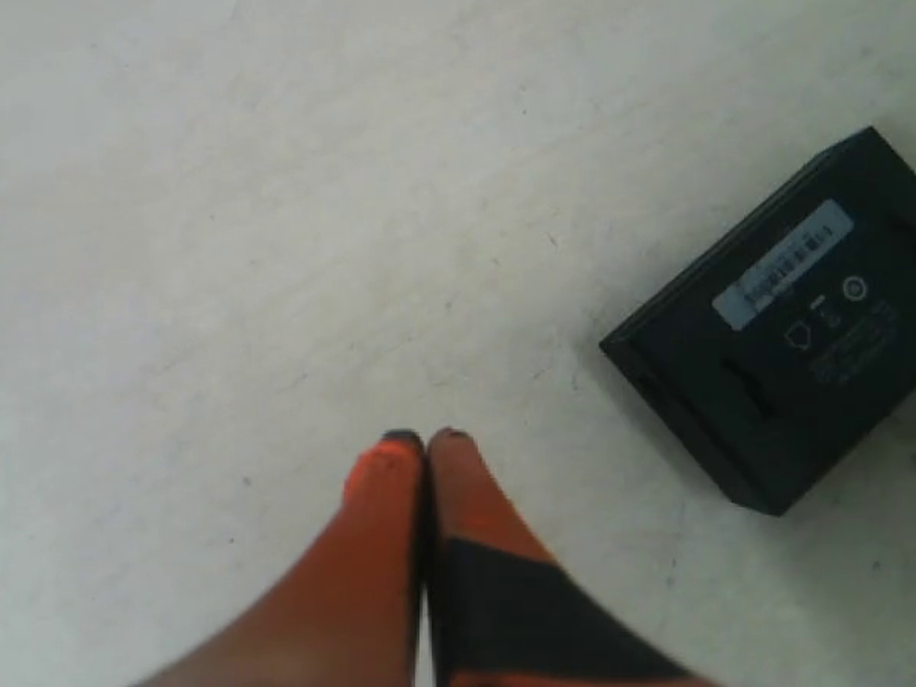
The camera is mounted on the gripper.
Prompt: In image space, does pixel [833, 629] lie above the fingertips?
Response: No

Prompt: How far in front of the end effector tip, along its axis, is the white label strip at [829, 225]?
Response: Approx. 67 mm

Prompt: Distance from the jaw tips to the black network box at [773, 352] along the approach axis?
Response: Approx. 53 mm

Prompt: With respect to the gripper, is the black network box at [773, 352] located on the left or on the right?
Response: Right

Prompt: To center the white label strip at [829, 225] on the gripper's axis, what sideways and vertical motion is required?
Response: Right 91 mm, then up 23 mm

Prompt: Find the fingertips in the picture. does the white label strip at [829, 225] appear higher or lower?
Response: Higher

